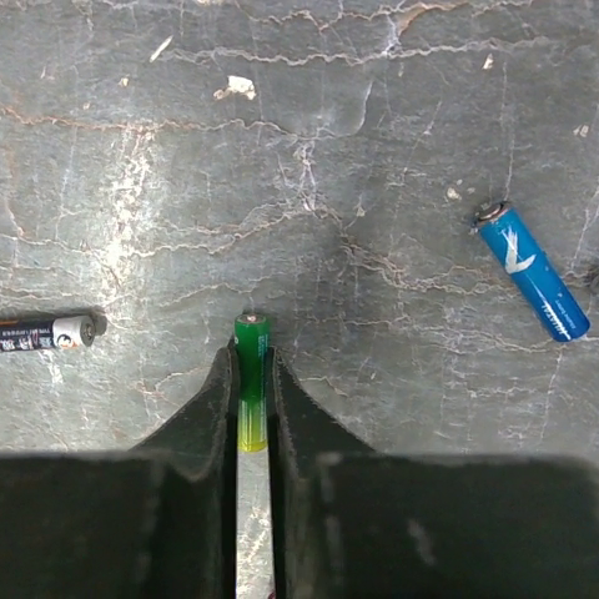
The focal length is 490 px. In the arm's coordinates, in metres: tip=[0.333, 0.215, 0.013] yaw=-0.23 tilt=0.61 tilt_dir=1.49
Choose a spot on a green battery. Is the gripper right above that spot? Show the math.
Green battery: pixel (252, 356)
Where the gripper would land: (252, 359)
Gap right in the image ≈ 0.000 m
Gap up in the image ≈ 0.004 m
Image right, in the arm's axes = (cos(yaw), sin(yaw)) = (cos(-0.23), sin(-0.23)) = (0.974, -0.228)
Image up, in the arm's axes = (-sin(yaw), cos(yaw)) = (0.228, 0.974)
Move = gap right · image right + gap up · image up = 0.000 · (0.974, -0.228) + 0.004 · (0.228, 0.974) = (0.001, 0.004) m
Goal = tip + move = (0.333, 0.215) + (0.001, 0.004) = (0.334, 0.219) m
Length of the move = √(0.001² + 0.004²) = 0.004 m
Lined up (within 0.02 m)? 0.004 < 0.02, so yes
